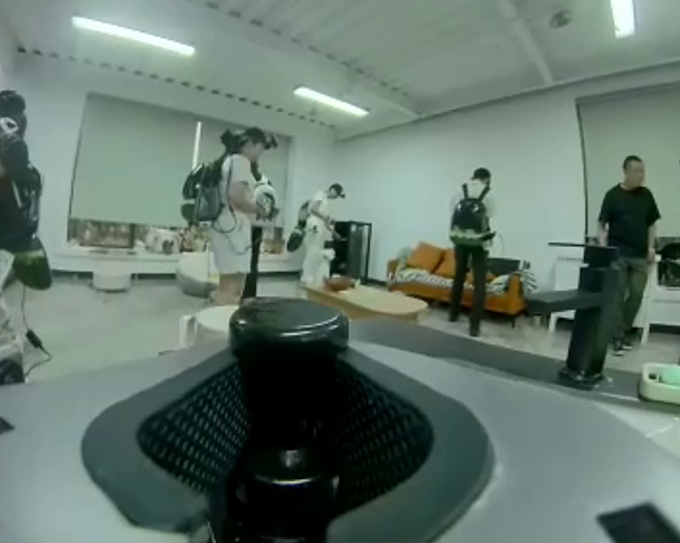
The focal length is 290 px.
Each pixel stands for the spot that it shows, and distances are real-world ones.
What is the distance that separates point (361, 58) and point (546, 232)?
2.930 m

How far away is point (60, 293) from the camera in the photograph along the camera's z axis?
2299 mm

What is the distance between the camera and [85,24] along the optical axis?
125.0cm

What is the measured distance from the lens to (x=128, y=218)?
3319 millimetres

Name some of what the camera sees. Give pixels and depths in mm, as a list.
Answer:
- black cap (289, 361): 99 mm

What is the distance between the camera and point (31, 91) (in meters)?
1.917

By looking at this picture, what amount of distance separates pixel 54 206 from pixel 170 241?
1673mm

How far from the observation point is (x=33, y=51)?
1.653 m

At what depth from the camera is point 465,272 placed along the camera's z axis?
2.940m

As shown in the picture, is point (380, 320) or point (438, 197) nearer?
point (380, 320)

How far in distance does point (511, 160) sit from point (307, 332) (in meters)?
4.071

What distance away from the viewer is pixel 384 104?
12.773 ft

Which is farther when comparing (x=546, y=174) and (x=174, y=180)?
(x=174, y=180)

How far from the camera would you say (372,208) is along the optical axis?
475.8cm

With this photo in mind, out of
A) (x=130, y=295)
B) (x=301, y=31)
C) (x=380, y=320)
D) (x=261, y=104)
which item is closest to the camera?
(x=380, y=320)

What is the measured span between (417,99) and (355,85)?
1.158 m

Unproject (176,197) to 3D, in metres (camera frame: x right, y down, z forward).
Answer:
(-2.380, -1.007, 3.698)

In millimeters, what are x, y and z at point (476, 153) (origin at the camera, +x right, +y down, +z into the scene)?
(1875, -1482, 3556)
